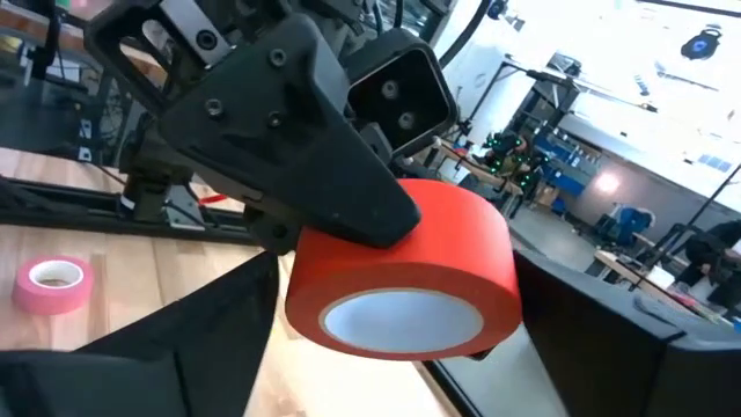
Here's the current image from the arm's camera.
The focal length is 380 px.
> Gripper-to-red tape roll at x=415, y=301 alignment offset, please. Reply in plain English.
Adjust 0.3 centimeters right and 1.0 centimeters down.
